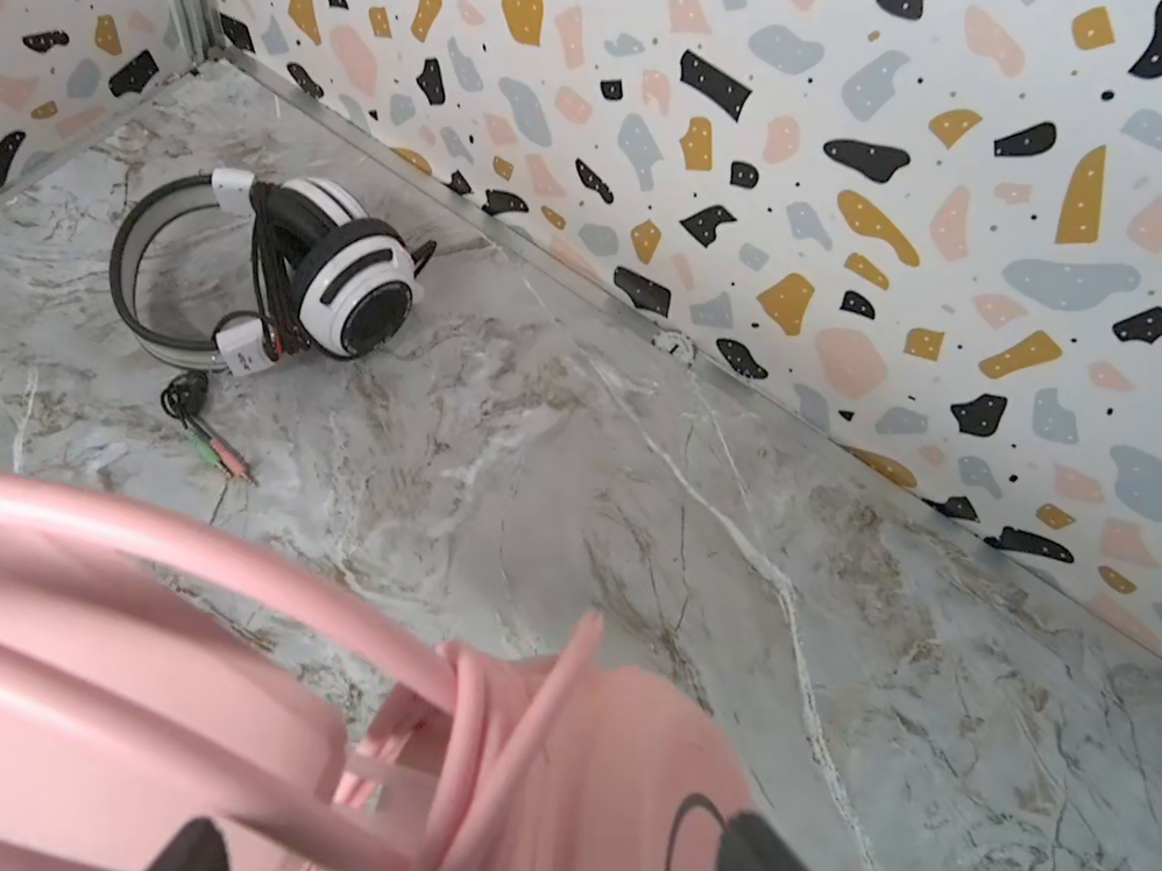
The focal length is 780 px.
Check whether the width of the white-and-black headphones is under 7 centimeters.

Nope.

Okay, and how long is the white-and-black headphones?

23.8 centimeters.

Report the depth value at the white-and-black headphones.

55.3 centimeters.

